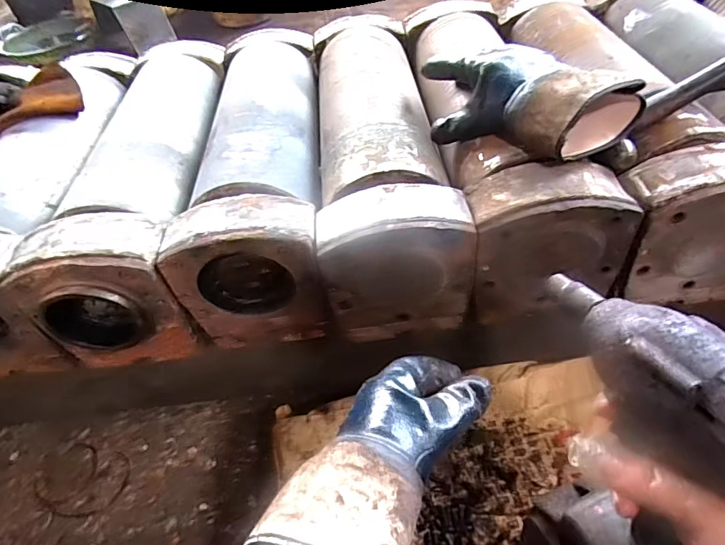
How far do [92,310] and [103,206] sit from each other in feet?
0.40

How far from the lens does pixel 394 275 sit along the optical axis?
0.48 m

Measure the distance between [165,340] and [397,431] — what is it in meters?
0.34

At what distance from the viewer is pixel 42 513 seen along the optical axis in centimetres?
76.1

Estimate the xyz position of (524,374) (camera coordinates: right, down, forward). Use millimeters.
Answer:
(284, 179, 808)

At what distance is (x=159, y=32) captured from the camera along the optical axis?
6.985ft

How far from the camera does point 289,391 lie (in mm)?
871

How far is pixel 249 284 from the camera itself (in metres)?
0.53

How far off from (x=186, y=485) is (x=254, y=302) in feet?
1.40

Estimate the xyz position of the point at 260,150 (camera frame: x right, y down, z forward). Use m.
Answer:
(-0.121, -0.144, 0.545)

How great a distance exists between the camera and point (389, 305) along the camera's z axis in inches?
20.54

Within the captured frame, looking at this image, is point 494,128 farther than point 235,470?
No

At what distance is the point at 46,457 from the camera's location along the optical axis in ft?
2.67

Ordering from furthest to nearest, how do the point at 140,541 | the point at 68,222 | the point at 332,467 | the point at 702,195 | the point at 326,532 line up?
the point at 140,541
the point at 68,222
the point at 702,195
the point at 332,467
the point at 326,532

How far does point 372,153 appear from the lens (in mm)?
511

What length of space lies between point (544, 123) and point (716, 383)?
30.1cm

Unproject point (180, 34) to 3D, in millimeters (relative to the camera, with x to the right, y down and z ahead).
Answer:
(-854, -1121, 2171)

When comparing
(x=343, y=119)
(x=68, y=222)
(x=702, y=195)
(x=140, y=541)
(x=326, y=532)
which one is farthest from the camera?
(x=140, y=541)

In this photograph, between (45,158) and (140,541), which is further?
(140,541)

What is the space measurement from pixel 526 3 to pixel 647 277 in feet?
1.82

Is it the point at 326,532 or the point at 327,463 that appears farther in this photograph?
the point at 327,463

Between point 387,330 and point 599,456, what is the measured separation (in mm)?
306

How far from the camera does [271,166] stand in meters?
0.53
